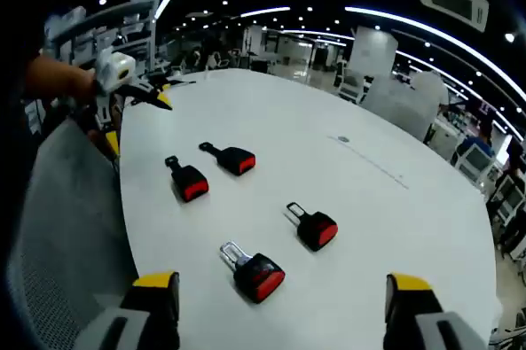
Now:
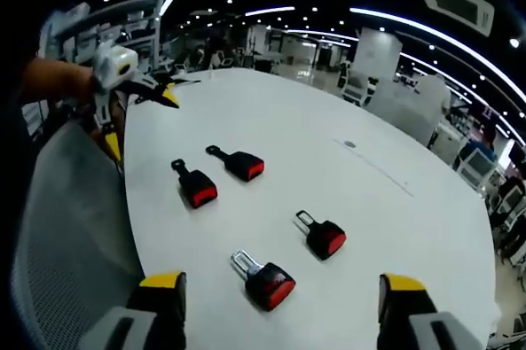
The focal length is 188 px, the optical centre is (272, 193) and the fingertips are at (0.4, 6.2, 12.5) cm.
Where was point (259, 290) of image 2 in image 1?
[248, 281]
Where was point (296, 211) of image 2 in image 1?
[287, 203]
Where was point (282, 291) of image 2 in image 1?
[271, 282]
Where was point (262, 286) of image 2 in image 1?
[251, 277]
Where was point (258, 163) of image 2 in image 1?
[249, 157]
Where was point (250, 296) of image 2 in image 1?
[239, 287]
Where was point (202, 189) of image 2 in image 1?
[194, 183]
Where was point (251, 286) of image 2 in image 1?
[240, 277]
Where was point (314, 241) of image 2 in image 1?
[305, 232]
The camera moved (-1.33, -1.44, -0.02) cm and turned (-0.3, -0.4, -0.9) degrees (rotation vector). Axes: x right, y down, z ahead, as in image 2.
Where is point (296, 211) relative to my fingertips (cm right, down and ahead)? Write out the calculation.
In image 1: (287, 203)
Lens distortion: small
Without the rotation = (287, 203) rotated by (0.3, 0.4, 0.9) degrees = (288, 202)
Disparity in y = 202 - 211 = -9 px, too small to triangulate
Depth by eye: about 32.2 cm
Right of the camera = (x - centre x) * depth / focal length = (296 - 272) * 32.2 / 188 = 4.1 cm
Down from the camera = (y - centre y) * depth / focal length = (211 - 193) * 32.2 / 188 = 3.1 cm
From the fingertips = (right, down, depth) - fingertips = (4.1, 3.1, 32.2) - (0.4, 6.2, 12.5) = (3.7, -3.1, 19.7) cm
Between the fingers? no
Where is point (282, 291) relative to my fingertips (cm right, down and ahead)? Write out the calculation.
In image 1: (271, 282)
Lens distortion: too large to triangulate
Depth by eye: about 19.9 cm
Right of the camera: about 1.1 cm
Down from the camera: about 11.5 cm
From the fingertips = (right, down, depth) - fingertips = (1.1, 11.5, 19.9) - (0.4, 6.2, 12.5) = (0.7, 5.3, 7.4) cm
Between the fingers? no
